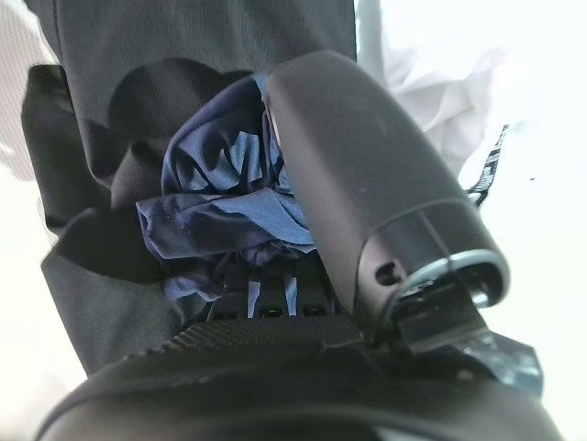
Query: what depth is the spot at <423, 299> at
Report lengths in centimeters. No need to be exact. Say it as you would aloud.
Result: six centimetres
